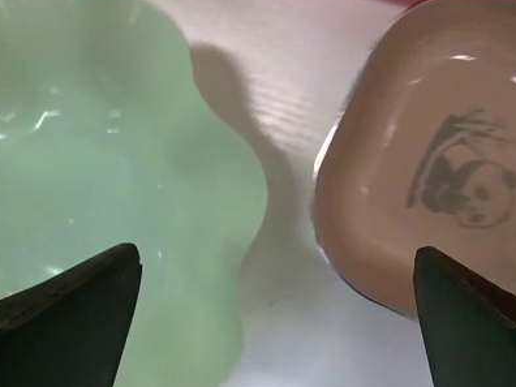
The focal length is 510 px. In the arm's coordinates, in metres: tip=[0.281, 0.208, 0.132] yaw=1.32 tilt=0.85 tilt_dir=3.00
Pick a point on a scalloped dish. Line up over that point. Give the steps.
Scalloped dish: at (43, 133)
Going straight down, the gripper lands at: (310, 223)
Offset right in the picture: about -0.141 m
Offset up in the picture: about 0.046 m
Picture right, in the arm's axes = (cos(yaw), sin(yaw)) = (cos(1.32), sin(1.32)) = (0.248, 0.969)
Picture up, in the arm's axes = (-sin(yaw), cos(yaw)) = (-0.969, 0.248)
Move = offset right * picture right + offset up * picture up = -0.141 * (0.248, 0.969) + 0.046 * (-0.969, 0.248) = (-0.080, -0.125) m
New position = tip + move = (0.281, 0.208) + (-0.080, -0.125) = (0.201, 0.083) m
Length of the move = sqrt((-0.080)^2 + (-0.125)^2) = 0.148 m
Lined up already (within 0.02 m)? 0.148 >= 0.02, so no
